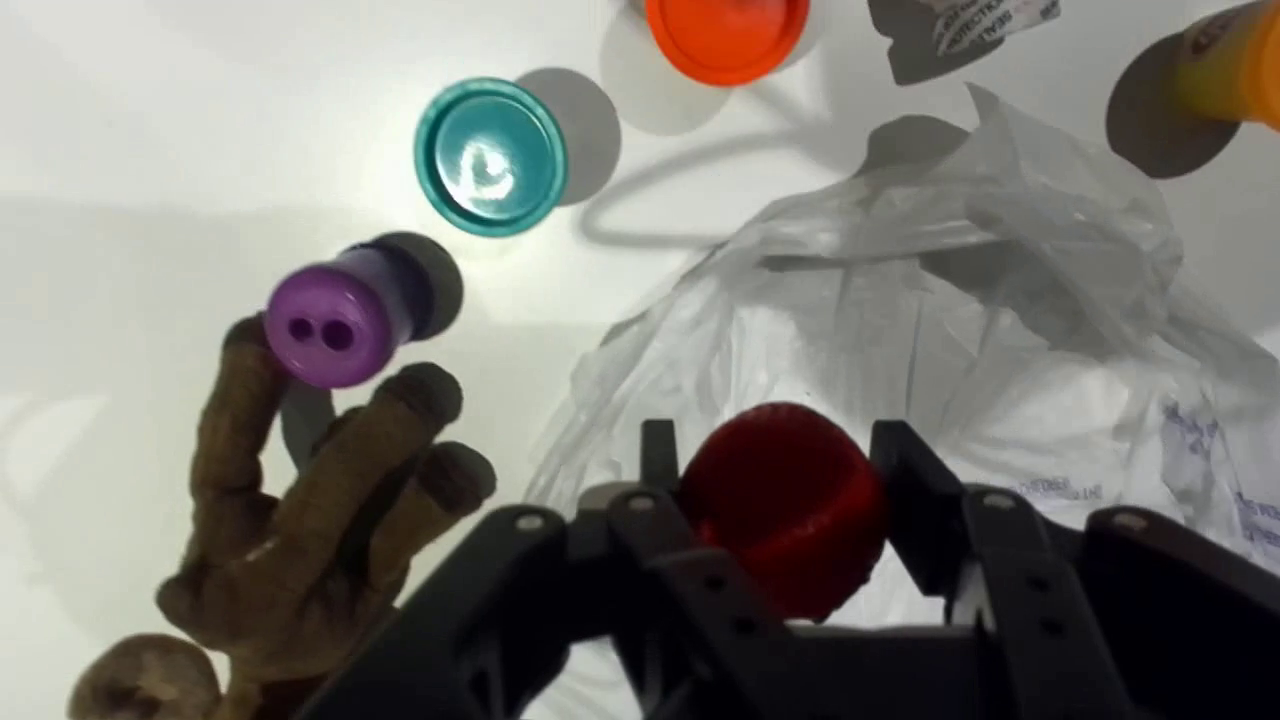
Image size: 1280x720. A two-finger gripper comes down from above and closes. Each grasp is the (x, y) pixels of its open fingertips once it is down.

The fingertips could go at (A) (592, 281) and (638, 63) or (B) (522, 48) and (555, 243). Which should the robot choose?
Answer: B

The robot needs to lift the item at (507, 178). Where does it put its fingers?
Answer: [[467, 50], [541, 248]]

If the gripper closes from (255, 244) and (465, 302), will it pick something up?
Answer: Yes

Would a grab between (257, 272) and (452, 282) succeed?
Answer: Yes

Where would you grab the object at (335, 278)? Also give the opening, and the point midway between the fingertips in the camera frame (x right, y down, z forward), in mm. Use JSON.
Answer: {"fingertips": [[299, 236], [412, 377]], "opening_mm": 68, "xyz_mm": [-111, -22, 286]}

